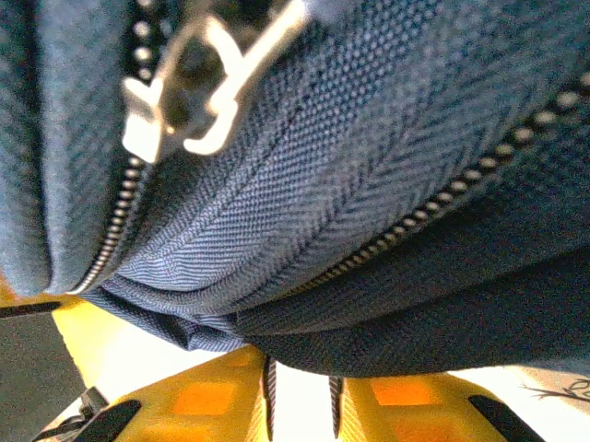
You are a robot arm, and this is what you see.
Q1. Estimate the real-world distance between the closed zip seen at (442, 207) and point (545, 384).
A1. 6.4cm

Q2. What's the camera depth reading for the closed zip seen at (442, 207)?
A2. 5.3cm

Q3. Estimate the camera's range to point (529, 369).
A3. 8.7cm

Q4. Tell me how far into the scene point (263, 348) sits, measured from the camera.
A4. 7.6cm

